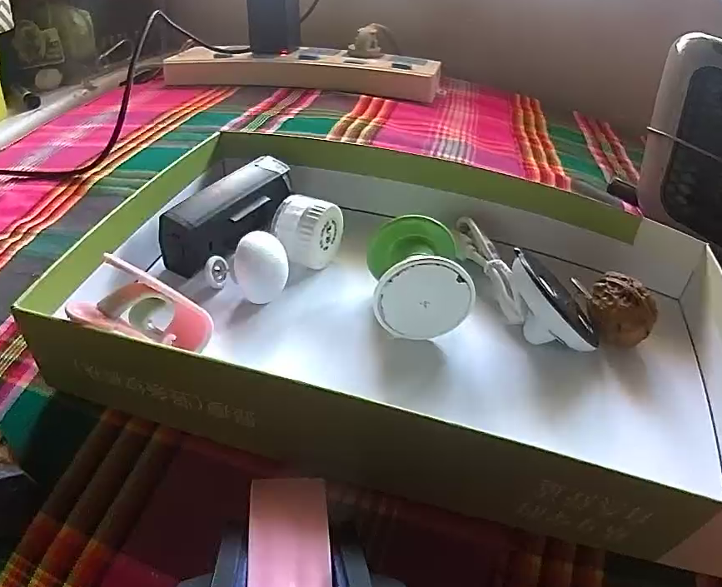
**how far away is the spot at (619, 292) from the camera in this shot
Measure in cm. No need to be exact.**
It's about 18 cm away.

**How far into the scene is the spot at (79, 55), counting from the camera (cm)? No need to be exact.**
49 cm, roughly.

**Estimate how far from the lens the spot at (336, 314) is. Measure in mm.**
About 186 mm from the camera.

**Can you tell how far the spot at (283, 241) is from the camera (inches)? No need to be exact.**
The spot at (283, 241) sits about 8 in away.

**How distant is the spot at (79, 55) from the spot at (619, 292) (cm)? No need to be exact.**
Close to 59 cm.

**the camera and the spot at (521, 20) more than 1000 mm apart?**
no

